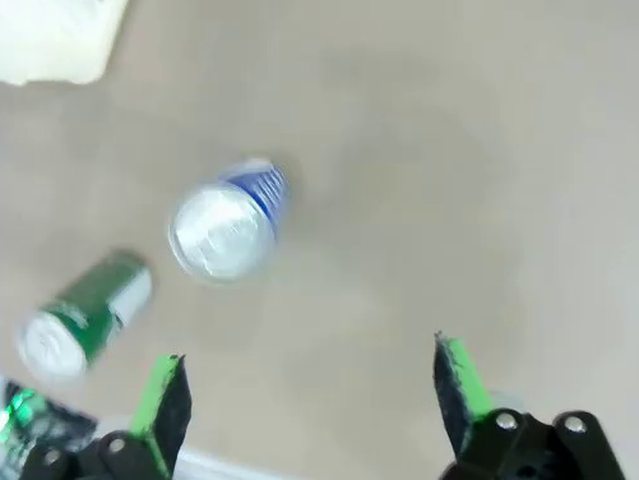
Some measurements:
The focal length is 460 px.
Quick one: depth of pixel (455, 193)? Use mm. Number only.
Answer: 355
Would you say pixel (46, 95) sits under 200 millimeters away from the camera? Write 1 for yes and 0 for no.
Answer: 0
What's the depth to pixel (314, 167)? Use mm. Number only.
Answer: 350
